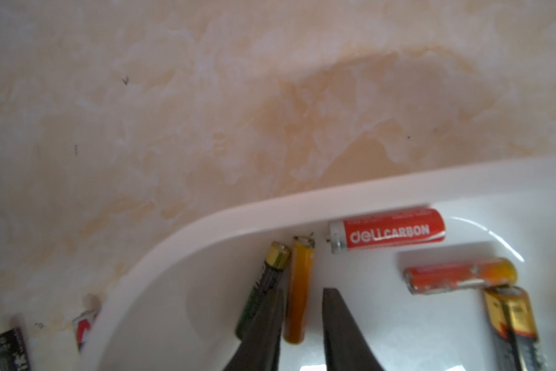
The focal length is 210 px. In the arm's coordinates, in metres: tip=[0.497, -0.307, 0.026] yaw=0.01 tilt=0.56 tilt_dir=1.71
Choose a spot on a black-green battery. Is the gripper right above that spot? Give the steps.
Black-green battery: at (280, 251)
Going straight down, the gripper lands at: (301, 298)
Offset right in the picture ≈ -0.011 m
Offset up in the picture ≈ 0.019 m
Picture right, in the arm's axes = (cos(yaw), sin(yaw)) = (cos(0.01), sin(0.01)) = (1.000, 0.010)
Picture up, in the arm's axes = (-sin(yaw), cos(yaw)) = (-0.010, 1.000)
Move = offset right · picture right + offset up · picture up = -0.011 · (1.000, 0.010) + 0.019 · (-0.010, 1.000) = (-0.011, 0.019) m
Goal = tip + move = (0.497, -0.307) + (-0.011, 0.019) = (0.486, -0.288) m
Distance to move = √((-0.011)² + 0.019²) = 0.022 m
Lined up (within 0.02 m)? 0.022 ≥ 0.02, so no
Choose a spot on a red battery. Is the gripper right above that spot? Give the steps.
Red battery: at (401, 228)
Going straight down, the gripper lands at: (301, 298)
Offset right in the picture ≈ 0.044 m
Offset up in the picture ≈ 0.031 m
Picture right, in the arm's axes = (cos(yaw), sin(yaw)) = (cos(0.01), sin(0.01)) = (1.000, 0.010)
Picture up, in the arm's axes = (-sin(yaw), cos(yaw)) = (-0.010, 1.000)
Move = offset right · picture right + offset up · picture up = 0.044 · (1.000, 0.010) + 0.031 · (-0.010, 1.000) = (0.044, 0.031) m
Goal = tip + move = (0.497, -0.307) + (0.044, 0.031) = (0.541, -0.276) m
Distance to move = √(0.044² + 0.031²) = 0.054 m
Lined up (within 0.02 m)? 0.054 ≥ 0.02, so no
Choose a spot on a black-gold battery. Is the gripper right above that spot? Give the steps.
Black-gold battery: at (515, 336)
Going straight down, the gripper lands at: (301, 298)
Offset right in the picture ≈ 0.089 m
Offset up in the picture ≈ -0.011 m
Picture right, in the arm's axes = (cos(yaw), sin(yaw)) = (cos(0.01), sin(0.01)) = (1.000, 0.010)
Picture up, in the arm's axes = (-sin(yaw), cos(yaw)) = (-0.010, 1.000)
Move = offset right · picture right + offset up · picture up = 0.089 · (1.000, 0.010) + (-0.011) · (-0.010, 1.000) = (0.089, -0.010) m
Goal = tip + move = (0.497, -0.307) + (0.089, -0.010) = (0.586, -0.317) m
Distance to move = √(0.089² + (-0.010)²) = 0.090 m
Lined up (within 0.02 m)? 0.090 ≥ 0.02, so no
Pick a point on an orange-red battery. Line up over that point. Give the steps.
Orange-red battery: at (434, 279)
Going straight down, the gripper lands at: (301, 298)
Offset right in the picture ≈ 0.059 m
Offset up in the picture ≈ 0.009 m
Picture right, in the arm's axes = (cos(yaw), sin(yaw)) = (cos(0.01), sin(0.01)) = (1.000, 0.010)
Picture up, in the arm's axes = (-sin(yaw), cos(yaw)) = (-0.010, 1.000)
Move = offset right · picture right + offset up · picture up = 0.059 · (1.000, 0.010) + 0.009 · (-0.010, 1.000) = (0.059, 0.010) m
Goal = tip + move = (0.497, -0.307) + (0.059, 0.010) = (0.556, -0.297) m
Distance to move = √(0.059² + 0.010²) = 0.060 m
Lined up already (within 0.02 m)? 0.060 ≥ 0.02, so no
